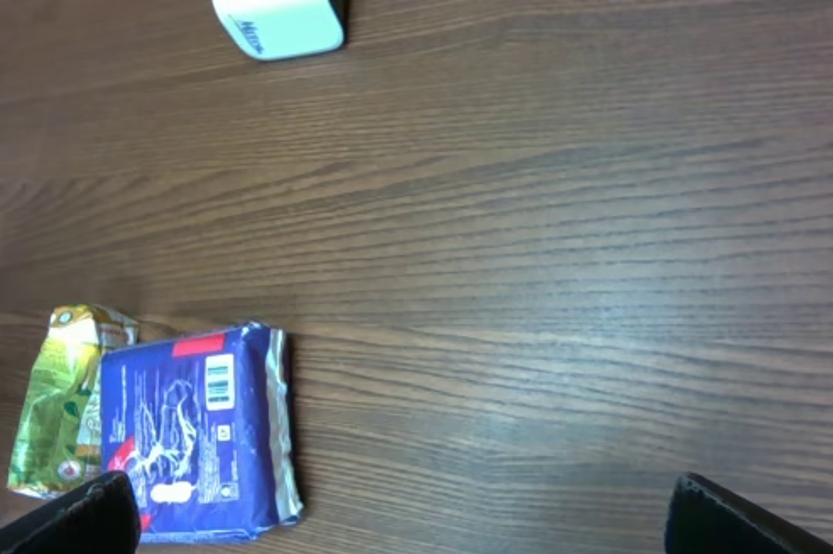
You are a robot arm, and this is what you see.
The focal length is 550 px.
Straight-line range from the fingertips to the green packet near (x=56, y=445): 39 cm.
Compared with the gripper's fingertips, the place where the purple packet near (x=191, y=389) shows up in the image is higher.
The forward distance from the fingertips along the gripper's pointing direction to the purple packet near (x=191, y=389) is 21 cm.
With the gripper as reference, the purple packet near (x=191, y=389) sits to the left.
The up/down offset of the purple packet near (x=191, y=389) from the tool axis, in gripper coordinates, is 12 cm down.
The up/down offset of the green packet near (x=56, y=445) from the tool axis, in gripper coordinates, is 18 cm down.
